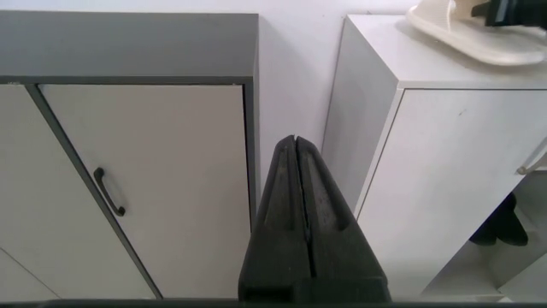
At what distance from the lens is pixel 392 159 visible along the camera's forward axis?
0.445 meters

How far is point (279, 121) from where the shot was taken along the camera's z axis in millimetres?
776

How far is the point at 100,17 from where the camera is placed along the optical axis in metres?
0.554

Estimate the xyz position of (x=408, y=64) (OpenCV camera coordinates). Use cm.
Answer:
(19.3, -13.1, 39.2)

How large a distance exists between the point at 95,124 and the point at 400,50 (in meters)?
0.466

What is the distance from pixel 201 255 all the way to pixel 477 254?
0.899m

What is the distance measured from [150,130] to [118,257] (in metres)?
0.418

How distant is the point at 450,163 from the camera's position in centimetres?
45.4

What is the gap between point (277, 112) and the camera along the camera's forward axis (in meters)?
0.758

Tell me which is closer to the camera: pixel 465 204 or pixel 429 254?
pixel 465 204

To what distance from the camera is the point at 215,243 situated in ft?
2.010

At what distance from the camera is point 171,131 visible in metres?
0.406

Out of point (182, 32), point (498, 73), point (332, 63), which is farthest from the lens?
point (332, 63)

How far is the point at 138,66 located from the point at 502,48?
1.611 ft

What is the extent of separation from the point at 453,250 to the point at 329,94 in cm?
47.1

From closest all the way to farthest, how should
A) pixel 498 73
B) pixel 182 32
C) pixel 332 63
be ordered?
1. pixel 498 73
2. pixel 182 32
3. pixel 332 63

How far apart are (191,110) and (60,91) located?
17.0 cm

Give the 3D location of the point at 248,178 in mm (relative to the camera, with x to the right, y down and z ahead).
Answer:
(-37, 33, 471)

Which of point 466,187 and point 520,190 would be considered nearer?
point 466,187

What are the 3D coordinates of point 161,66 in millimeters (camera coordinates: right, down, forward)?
(-145, -123, 377)

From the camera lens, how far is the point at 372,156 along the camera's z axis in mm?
448

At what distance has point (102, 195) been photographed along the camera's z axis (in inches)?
20.12

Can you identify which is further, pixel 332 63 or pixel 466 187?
pixel 332 63
